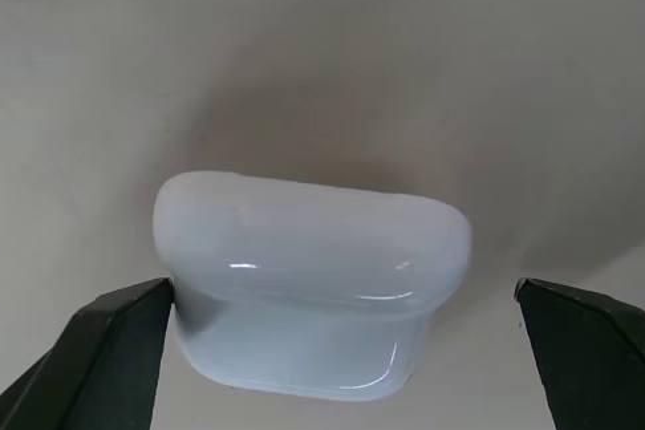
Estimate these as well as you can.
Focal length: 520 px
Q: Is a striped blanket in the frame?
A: No.
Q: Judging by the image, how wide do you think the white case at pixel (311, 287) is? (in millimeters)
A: 46
